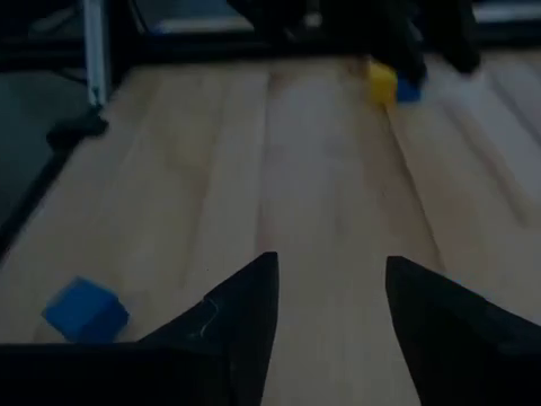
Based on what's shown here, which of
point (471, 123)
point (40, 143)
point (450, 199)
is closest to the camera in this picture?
point (450, 199)

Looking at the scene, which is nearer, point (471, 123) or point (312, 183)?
point (312, 183)

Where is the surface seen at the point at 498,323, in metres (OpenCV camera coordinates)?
(0.040, 0.021, 0.061)

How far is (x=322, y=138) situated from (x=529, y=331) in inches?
13.39

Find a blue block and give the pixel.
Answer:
(409,91)

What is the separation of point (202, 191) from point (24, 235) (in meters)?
0.15

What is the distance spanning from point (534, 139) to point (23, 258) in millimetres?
479

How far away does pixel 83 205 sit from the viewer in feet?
1.12

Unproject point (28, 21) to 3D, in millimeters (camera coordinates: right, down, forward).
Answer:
(-376, -283, 606)

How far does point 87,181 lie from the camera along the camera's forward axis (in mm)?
368

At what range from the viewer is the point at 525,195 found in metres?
0.30

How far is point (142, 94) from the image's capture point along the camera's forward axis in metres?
0.49

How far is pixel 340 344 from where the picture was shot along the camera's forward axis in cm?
22.4

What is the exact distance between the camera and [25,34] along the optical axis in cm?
61.0

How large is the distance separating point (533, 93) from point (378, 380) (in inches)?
16.07

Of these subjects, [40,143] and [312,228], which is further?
[40,143]

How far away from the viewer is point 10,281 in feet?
0.94

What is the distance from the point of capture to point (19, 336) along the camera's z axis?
0.830 feet
